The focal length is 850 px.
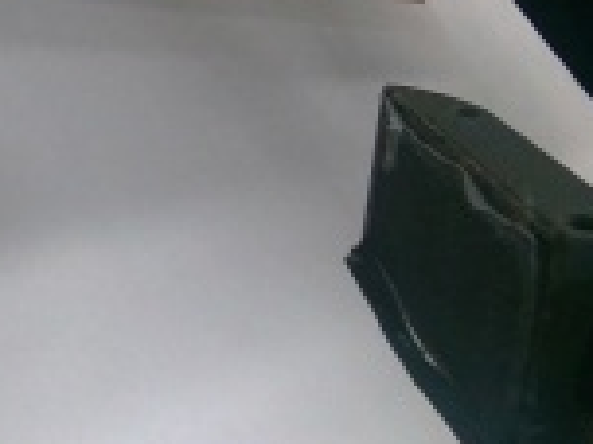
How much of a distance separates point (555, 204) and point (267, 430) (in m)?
0.15

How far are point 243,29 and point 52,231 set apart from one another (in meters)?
0.16

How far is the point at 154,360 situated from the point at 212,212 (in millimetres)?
62

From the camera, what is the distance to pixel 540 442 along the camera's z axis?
0.10 metres

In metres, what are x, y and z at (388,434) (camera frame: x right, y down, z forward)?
(0.024, 0.061, 0.262)

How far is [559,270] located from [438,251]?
19mm

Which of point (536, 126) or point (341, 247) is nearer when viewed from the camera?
point (341, 247)

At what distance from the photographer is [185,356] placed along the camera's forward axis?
21.6cm

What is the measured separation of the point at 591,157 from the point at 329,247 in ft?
1.02

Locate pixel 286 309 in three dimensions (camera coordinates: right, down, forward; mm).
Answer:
(-4, 26, 257)

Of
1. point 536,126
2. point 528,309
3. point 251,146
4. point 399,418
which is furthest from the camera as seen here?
point 536,126

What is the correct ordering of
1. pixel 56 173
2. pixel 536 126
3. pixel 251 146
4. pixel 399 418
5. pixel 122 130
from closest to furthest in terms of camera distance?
pixel 56 173 → pixel 122 130 → pixel 399 418 → pixel 251 146 → pixel 536 126

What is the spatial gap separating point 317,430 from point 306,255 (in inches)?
2.42

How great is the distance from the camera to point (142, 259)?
22.2 cm

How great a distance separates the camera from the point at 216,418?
21.3 cm

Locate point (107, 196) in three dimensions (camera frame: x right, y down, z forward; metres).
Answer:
(-0.051, -0.007, 0.225)

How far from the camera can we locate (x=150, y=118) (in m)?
0.26

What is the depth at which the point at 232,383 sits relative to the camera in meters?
0.22

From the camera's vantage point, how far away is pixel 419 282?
10.9 cm

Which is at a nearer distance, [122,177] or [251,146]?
[122,177]

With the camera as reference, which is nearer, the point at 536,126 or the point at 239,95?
the point at 239,95

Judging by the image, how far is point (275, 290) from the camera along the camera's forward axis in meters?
0.26

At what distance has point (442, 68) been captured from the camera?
46.7 centimetres
